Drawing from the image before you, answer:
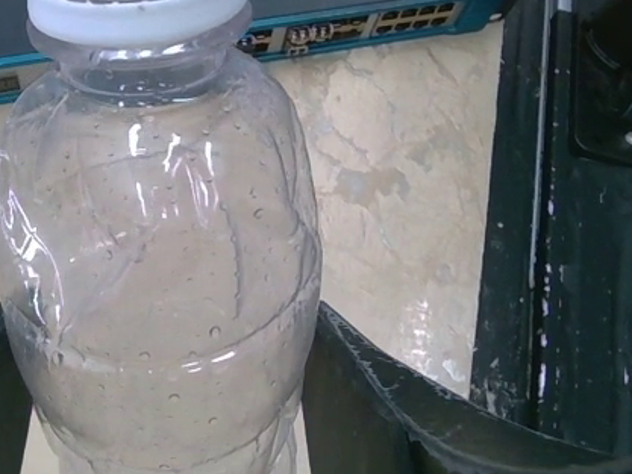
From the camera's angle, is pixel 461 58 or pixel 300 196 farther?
pixel 461 58

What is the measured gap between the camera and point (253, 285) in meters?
0.104

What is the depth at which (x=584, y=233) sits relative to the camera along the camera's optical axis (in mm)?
446

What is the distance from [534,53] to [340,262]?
9.21 inches

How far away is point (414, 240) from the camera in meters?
0.422

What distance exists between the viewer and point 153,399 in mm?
105

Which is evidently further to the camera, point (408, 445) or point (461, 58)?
point (461, 58)

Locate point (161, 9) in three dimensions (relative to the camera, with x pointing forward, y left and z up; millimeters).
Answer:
(82, 20, 30)

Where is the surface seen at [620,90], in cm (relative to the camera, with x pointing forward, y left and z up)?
(48.9, -20.7, 10.3)

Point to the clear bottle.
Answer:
(150, 246)

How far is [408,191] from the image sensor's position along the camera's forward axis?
17.11 inches

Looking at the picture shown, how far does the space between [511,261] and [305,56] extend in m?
0.191

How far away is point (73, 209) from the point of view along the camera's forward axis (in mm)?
92

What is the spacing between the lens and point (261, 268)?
105mm

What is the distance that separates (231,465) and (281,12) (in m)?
0.349

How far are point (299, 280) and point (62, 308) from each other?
4.0 centimetres

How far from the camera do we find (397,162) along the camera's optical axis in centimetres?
44.2

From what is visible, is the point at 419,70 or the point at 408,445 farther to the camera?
the point at 419,70
